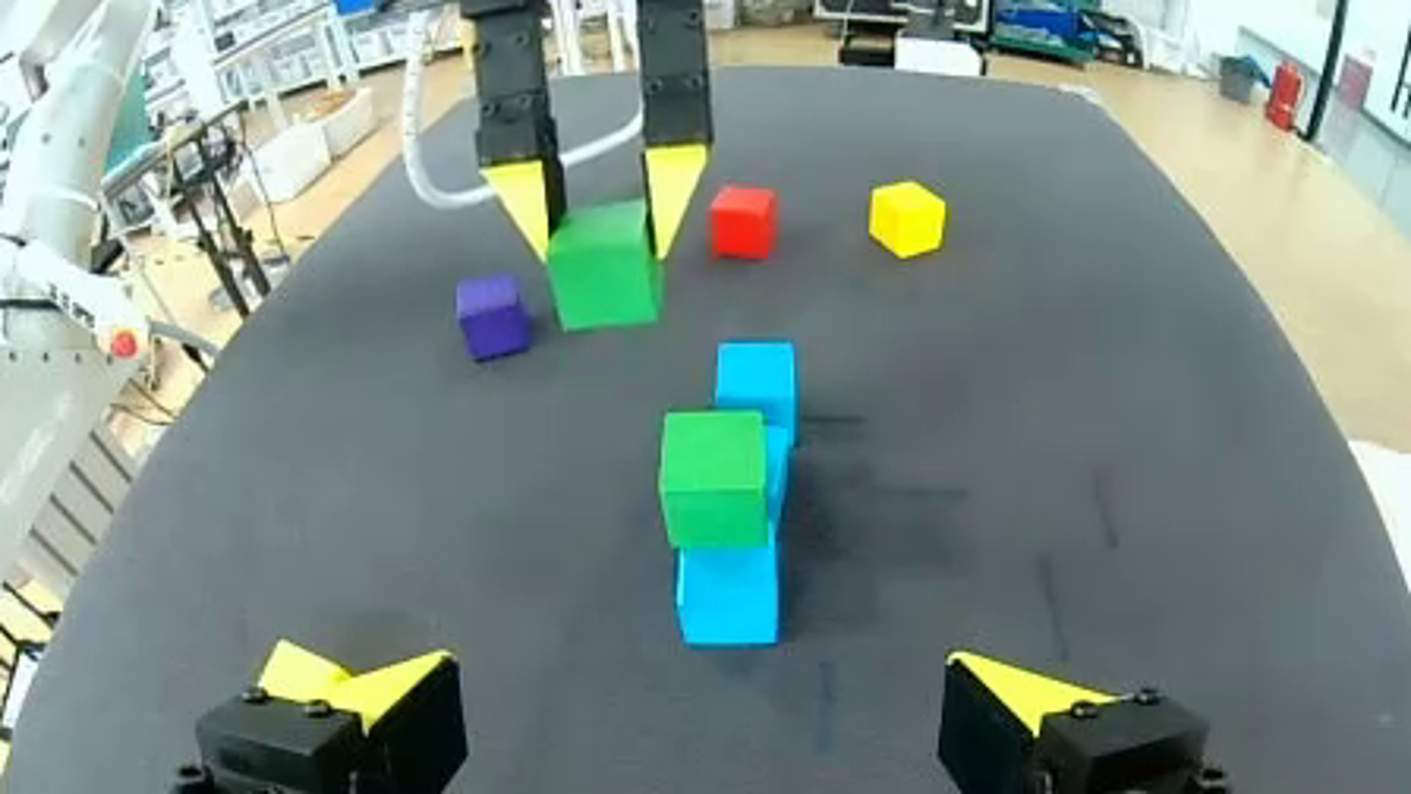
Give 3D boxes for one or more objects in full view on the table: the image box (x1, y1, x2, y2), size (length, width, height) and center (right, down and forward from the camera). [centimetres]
1. blue cube: [677, 539, 781, 649]; [3.0, 1.8, 3.5]; [0.7, 6.4, 19.9] cm

